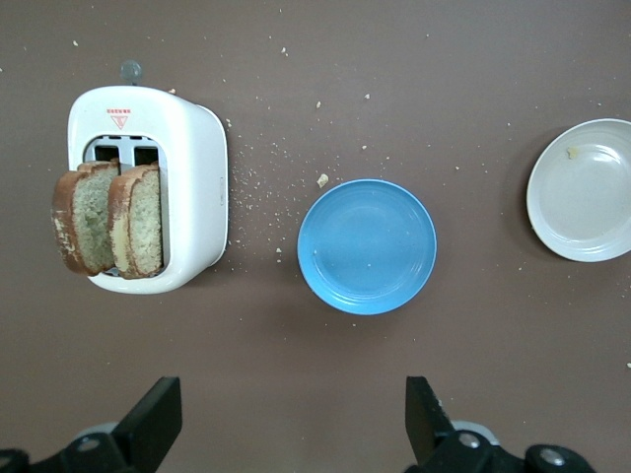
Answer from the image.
1. Would a person facing the camera need to reach to their right to get the toaster?
[a] yes
[b] no
[a] yes
2. If this photo were flipped horizontally, which side would the toaster be on, right or left?
[a] left
[b] right
[b] right
